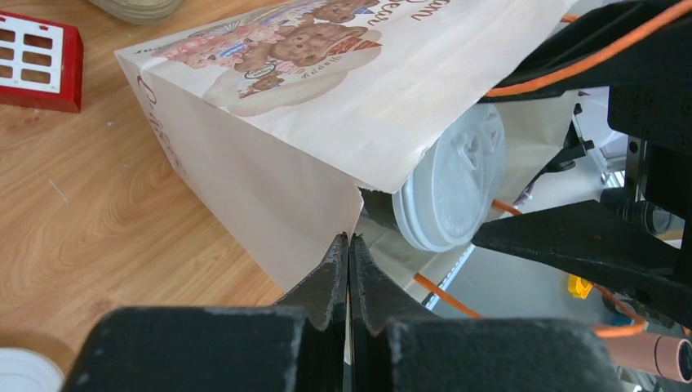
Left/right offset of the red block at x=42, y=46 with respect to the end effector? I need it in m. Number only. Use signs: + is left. +0.243
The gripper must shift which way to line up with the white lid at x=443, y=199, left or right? right
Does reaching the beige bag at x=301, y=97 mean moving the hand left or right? left
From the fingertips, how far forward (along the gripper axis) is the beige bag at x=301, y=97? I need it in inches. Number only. 2.3
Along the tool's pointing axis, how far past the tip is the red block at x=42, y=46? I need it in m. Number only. 0.184
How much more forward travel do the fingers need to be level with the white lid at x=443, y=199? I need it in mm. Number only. 27
